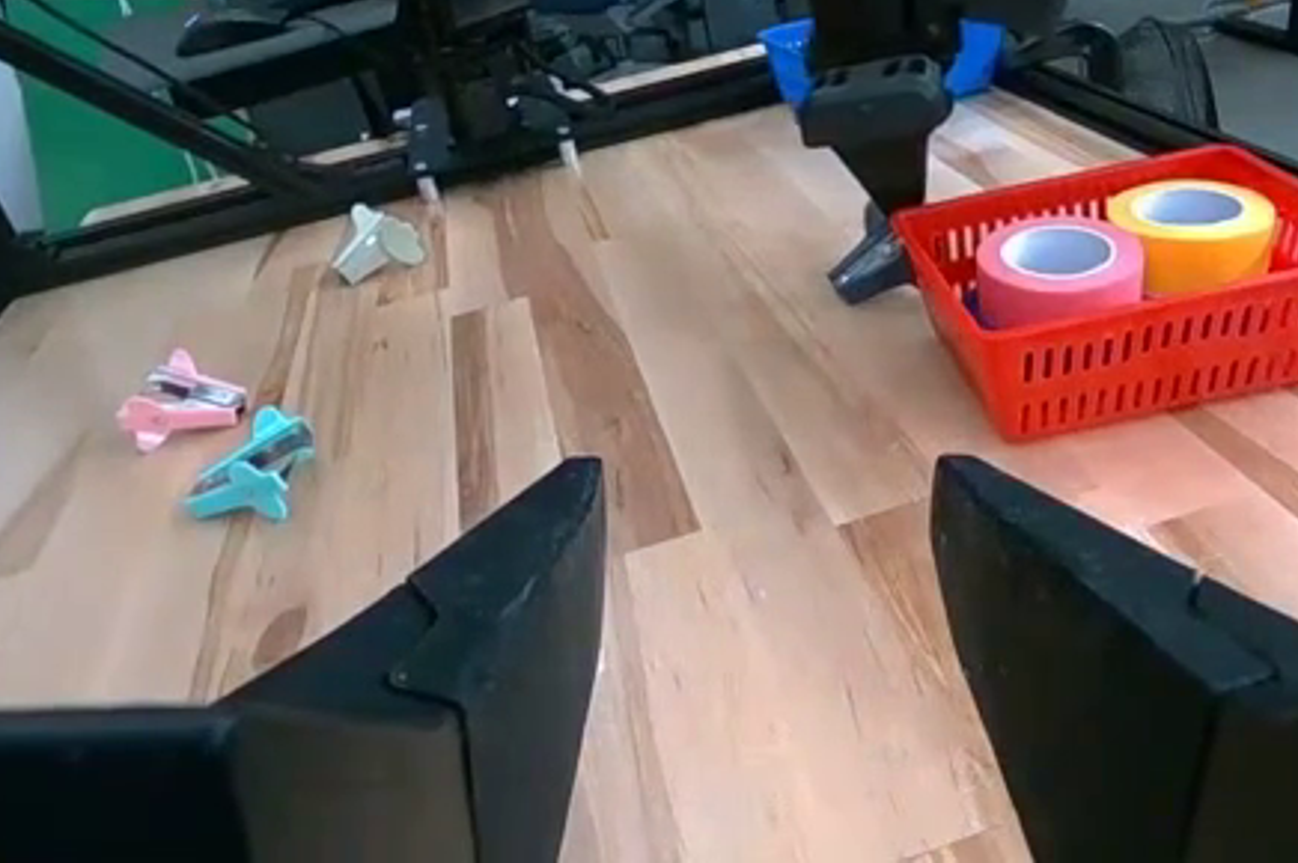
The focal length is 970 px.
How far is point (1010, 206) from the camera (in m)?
0.42
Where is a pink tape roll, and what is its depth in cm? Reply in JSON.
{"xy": [1061, 266], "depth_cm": 36.9}
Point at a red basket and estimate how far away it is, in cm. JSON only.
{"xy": [1251, 337], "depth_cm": 34.1}
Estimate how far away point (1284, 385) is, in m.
0.36
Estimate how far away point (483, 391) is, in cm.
46.4
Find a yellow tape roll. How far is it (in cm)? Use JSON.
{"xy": [1198, 221], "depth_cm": 37.7}
